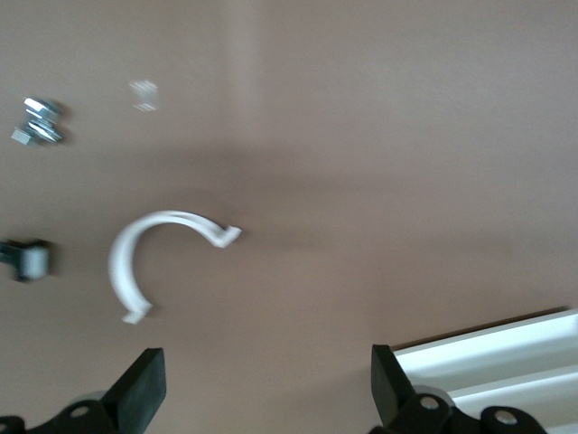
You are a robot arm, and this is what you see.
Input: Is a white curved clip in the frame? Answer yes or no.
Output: yes
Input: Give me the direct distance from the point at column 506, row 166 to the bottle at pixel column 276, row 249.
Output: not found
